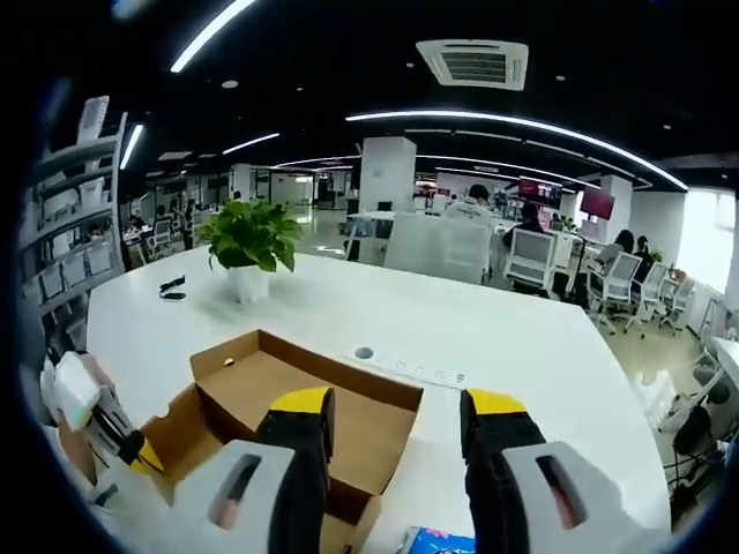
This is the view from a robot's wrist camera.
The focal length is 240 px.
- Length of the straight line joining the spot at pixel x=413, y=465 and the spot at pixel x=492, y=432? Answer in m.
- Roughly 0.289 m
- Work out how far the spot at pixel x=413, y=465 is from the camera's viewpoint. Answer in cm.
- Roughly 27.0 cm
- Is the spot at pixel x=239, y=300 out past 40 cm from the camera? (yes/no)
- Yes
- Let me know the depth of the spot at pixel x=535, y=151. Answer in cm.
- Roughly 404.5 cm
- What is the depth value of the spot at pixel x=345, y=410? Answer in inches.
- Roughly 11.5 in
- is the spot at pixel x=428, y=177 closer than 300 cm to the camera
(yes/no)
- No
